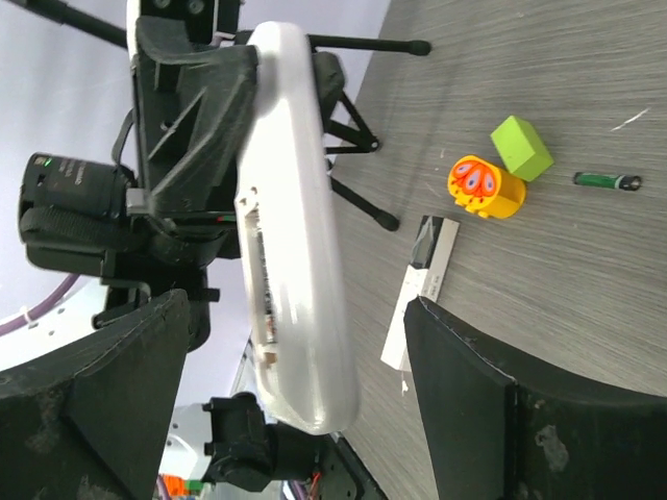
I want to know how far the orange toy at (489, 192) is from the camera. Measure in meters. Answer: 0.370 m.
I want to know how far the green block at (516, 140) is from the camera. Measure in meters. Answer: 0.366 m.
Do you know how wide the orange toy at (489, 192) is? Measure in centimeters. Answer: 4.0 cm.
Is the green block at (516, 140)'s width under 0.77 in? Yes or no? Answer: No.
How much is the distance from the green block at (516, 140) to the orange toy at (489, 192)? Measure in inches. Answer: 1.9 in.
